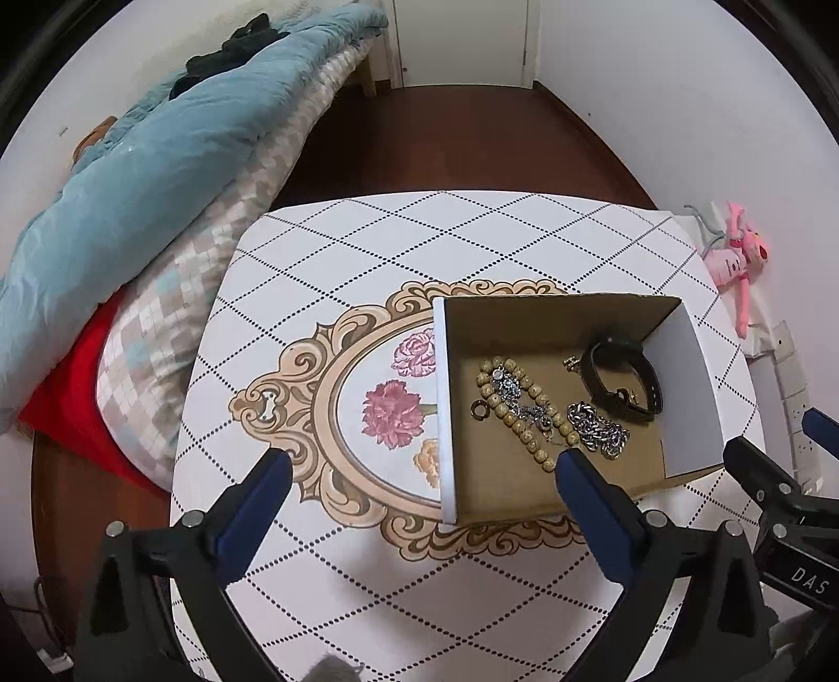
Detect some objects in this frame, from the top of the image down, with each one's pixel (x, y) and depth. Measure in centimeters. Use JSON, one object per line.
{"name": "checkered quilt", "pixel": [147, 360], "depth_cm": 23.5}
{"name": "beaded bracelet", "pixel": [501, 382], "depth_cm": 21.7}
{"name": "silver chain", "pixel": [506, 385], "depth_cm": 21.6}
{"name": "silver chain", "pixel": [595, 431], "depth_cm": 19.7}
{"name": "cardboard box", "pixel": [487, 475], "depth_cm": 19.5}

